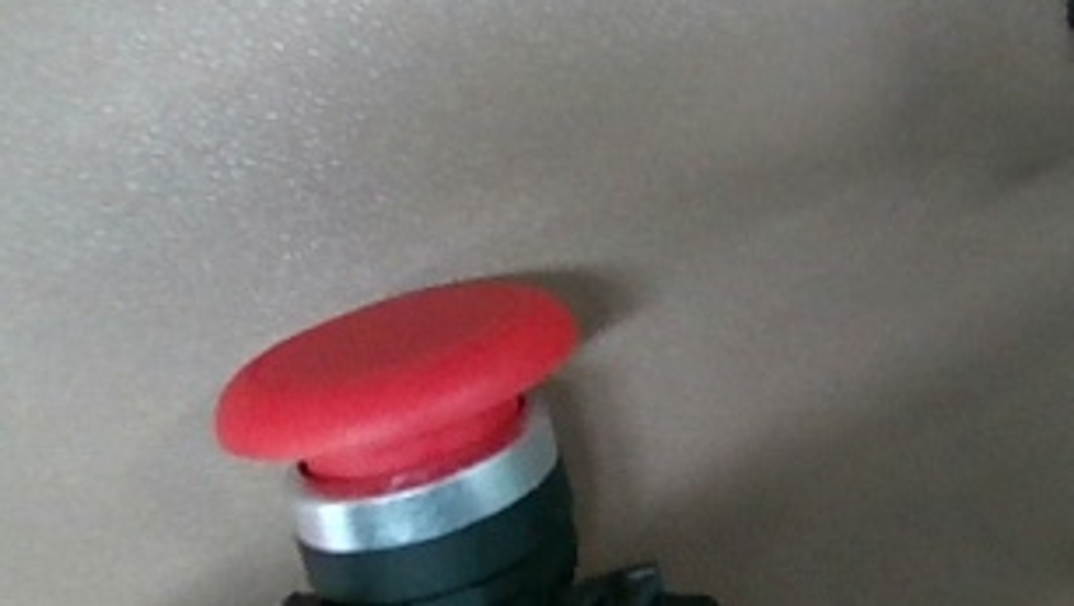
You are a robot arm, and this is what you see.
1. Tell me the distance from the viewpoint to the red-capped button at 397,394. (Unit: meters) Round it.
0.14 m
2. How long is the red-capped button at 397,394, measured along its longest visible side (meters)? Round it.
0.04 m
